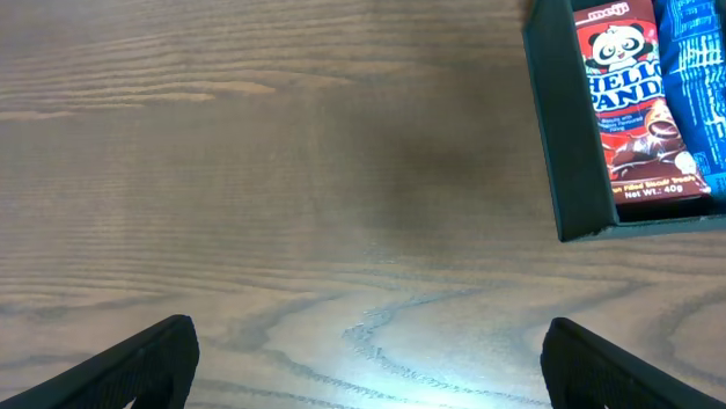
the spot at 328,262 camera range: 0.31 metres
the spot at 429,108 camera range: 0.32 metres
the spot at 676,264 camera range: 0.26 metres
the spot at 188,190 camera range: 0.34 metres
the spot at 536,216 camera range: 0.29 metres
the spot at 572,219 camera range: 0.25 metres
